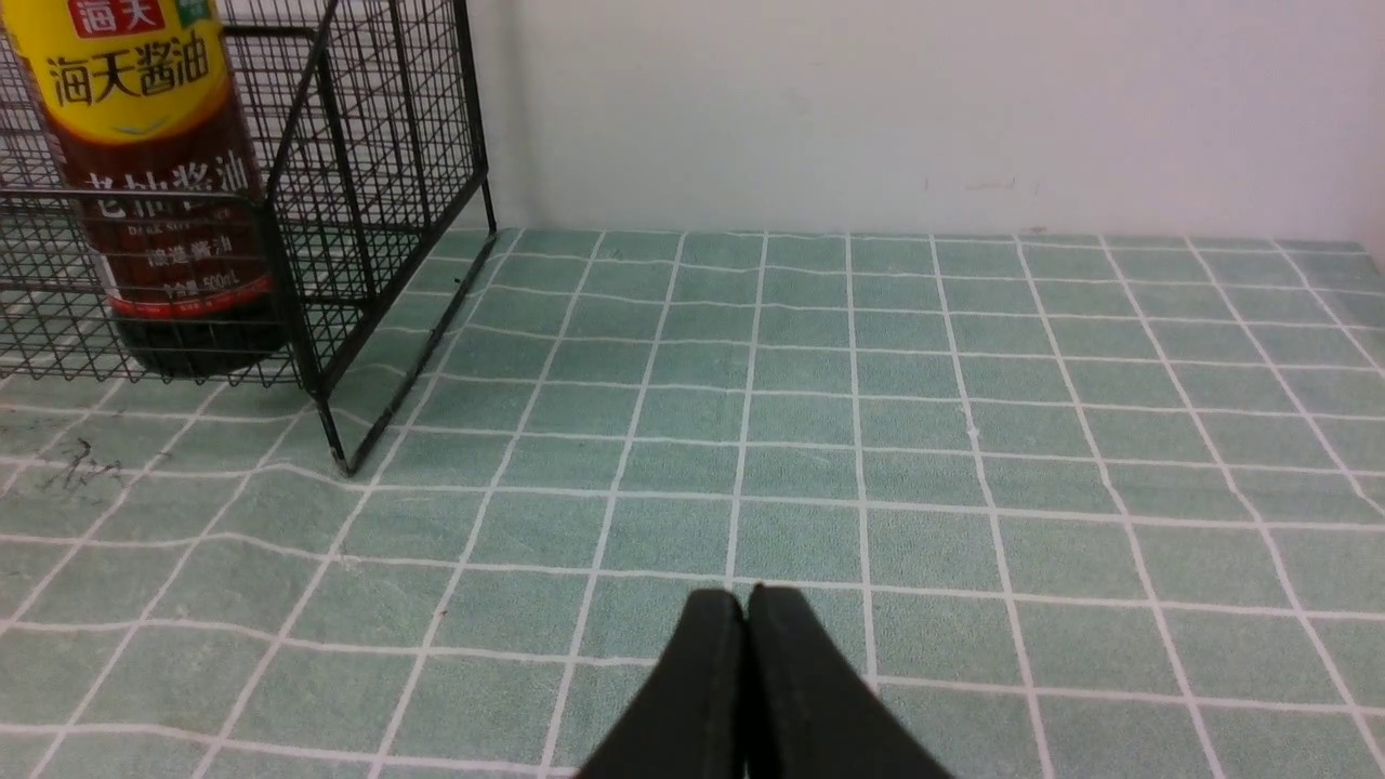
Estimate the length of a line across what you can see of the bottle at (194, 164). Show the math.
Physical span ≈ 5.8 cm
Edges: (86, 194), (254, 148)
Span in the image = √((254 - 86)² + (194 - 148)²) = 174 px
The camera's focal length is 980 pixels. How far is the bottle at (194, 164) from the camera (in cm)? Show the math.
Distance = focal length · physical span / span in the image = 980 · 5.8 / 174 = 32.7 cm
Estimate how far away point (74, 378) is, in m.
0.45
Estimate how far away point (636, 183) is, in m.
0.57
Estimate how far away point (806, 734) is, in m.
0.08
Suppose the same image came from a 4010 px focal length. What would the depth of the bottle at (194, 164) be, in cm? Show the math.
Distance = focal length · physical span / span in the image = 4010 · 5.8 / 174 = 133.7 cm
